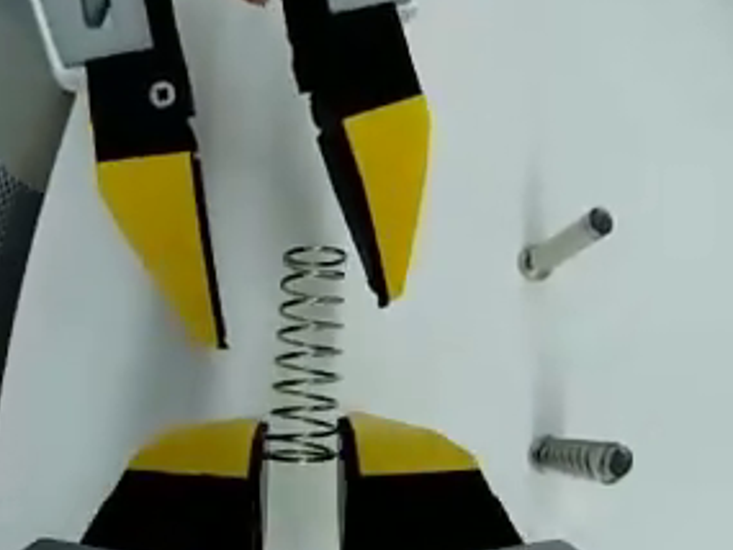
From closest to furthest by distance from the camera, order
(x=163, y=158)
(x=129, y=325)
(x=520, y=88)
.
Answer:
1. (x=163, y=158)
2. (x=129, y=325)
3. (x=520, y=88)

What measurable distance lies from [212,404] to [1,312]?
12.5cm

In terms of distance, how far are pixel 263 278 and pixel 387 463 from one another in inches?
5.52

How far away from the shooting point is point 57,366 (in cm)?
19.9

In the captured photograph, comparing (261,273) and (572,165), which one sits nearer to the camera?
(261,273)

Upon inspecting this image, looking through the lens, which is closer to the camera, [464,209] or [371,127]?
[371,127]

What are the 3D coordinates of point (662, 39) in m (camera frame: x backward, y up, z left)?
(-0.300, 0.143, -0.202)

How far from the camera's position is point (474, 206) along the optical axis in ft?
0.81

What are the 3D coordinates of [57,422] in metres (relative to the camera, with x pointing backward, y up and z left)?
(-0.193, -0.066, 0.122)

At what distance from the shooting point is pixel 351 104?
116mm

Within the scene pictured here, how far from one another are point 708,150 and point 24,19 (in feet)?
1.29

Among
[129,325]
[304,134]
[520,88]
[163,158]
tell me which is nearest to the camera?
[163,158]

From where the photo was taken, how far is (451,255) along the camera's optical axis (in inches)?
9.38

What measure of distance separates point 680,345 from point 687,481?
7.1cm

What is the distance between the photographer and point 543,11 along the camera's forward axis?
28.6 cm

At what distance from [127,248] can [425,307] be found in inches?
5.06

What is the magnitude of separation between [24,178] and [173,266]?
177mm

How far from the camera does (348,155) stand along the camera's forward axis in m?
0.12

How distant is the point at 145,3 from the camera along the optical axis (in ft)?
0.32

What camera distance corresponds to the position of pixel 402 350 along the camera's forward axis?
0.737ft

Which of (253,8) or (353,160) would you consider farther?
(253,8)

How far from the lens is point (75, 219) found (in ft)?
0.70

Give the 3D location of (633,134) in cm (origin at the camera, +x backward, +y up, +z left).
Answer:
(-27.3, 7.1, -15.2)
